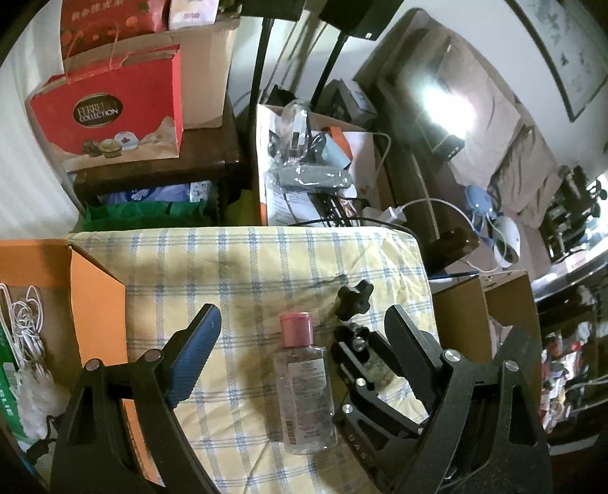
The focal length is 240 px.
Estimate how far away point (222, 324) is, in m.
0.184
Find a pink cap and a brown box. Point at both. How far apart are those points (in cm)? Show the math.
Pink cap: pixel (296, 325), depth ≈ 17.8 cm
Brown box: pixel (463, 307), depth ≈ 24.5 cm
Difference in the image plane ≈ 21.6 cm
Depth difference = 24.5 - 17.8 = 6.7 cm
Distance = sqrt(difference in the image plane^2 + depth difference^2) = sqrt(21.6^2 + 6.7^2) = 22.6 cm
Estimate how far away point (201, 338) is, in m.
0.088
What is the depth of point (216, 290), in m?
0.193
